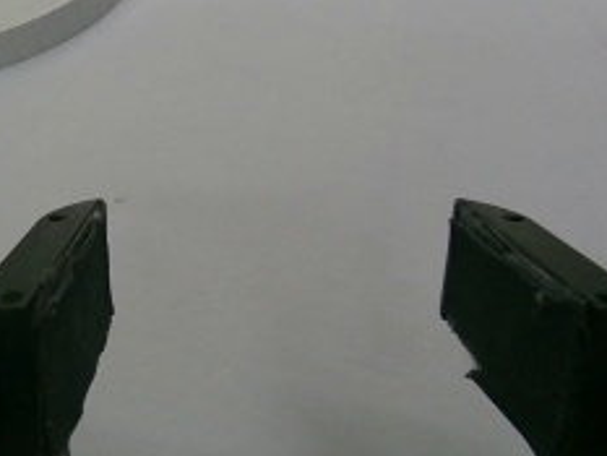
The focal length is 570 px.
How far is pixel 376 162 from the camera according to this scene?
0.196 m

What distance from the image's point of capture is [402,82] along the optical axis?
8.78 inches

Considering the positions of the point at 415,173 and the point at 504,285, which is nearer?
the point at 504,285

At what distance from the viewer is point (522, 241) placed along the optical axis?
0.088 m

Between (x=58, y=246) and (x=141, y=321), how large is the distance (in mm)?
81

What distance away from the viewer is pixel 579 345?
0.237ft

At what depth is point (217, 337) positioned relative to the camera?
6.05 inches

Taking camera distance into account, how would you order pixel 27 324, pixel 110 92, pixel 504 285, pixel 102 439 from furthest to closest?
pixel 110 92 > pixel 102 439 > pixel 504 285 > pixel 27 324

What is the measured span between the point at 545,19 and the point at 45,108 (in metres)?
0.211

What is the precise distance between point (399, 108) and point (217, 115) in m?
0.067

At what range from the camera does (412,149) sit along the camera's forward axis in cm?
20.0

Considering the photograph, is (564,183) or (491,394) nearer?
(491,394)

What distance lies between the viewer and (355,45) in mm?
236

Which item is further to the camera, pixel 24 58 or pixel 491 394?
pixel 24 58

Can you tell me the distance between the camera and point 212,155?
19.5 cm

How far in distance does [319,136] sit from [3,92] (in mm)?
128

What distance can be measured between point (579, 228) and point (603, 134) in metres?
0.046

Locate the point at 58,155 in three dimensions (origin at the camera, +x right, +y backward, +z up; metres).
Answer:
(-0.088, -0.192, 0.026)

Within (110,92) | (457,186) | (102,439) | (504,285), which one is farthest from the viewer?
(110,92)

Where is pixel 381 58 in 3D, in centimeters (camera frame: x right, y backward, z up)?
(3.1, -23.2, 6.9)

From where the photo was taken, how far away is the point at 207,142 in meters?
0.199

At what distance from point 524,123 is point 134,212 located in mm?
140

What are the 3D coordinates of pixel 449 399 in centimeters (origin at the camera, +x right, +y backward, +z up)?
(3.5, -14.8, -4.2)
